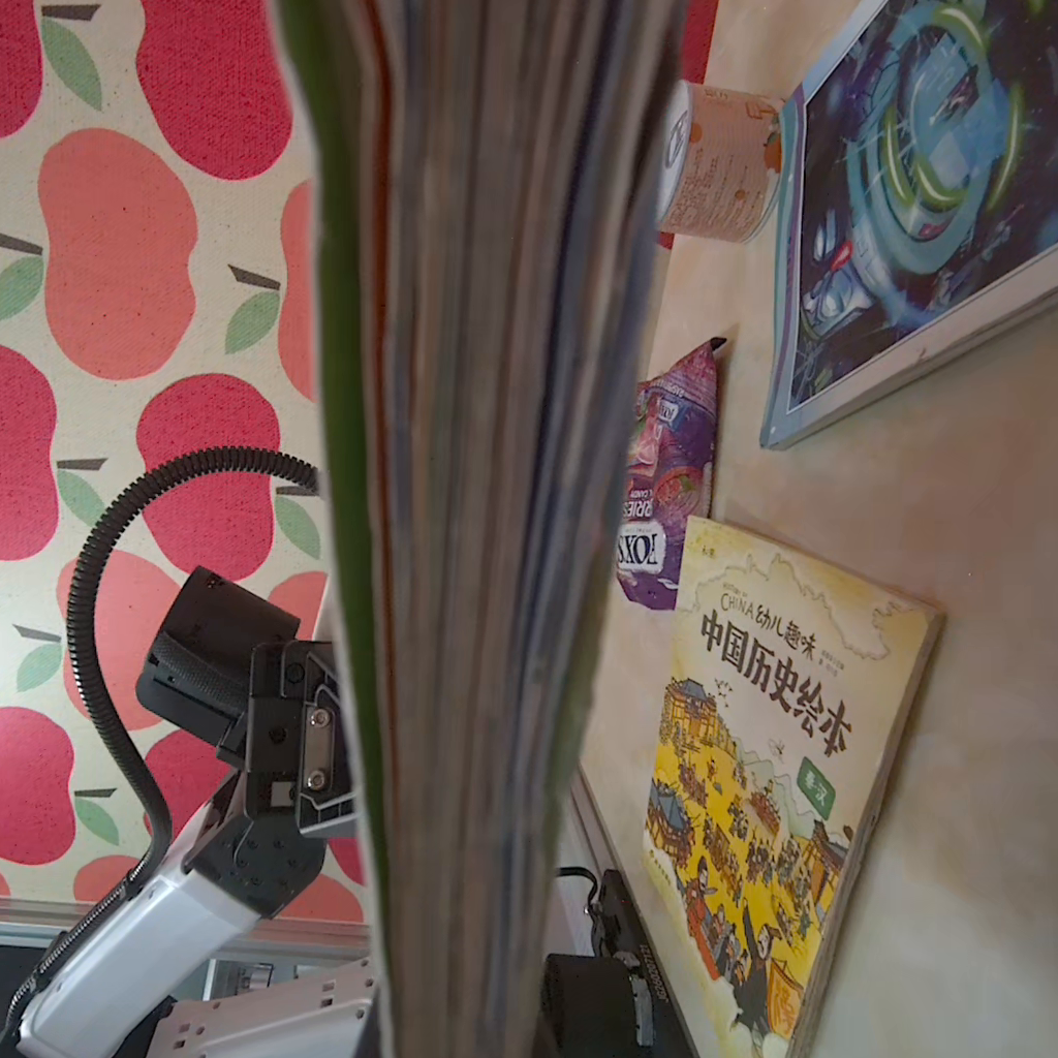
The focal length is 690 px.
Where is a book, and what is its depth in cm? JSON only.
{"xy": [801, 650], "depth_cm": 32.0}
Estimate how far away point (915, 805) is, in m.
0.249
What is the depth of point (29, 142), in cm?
57.2
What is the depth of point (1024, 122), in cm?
22.8
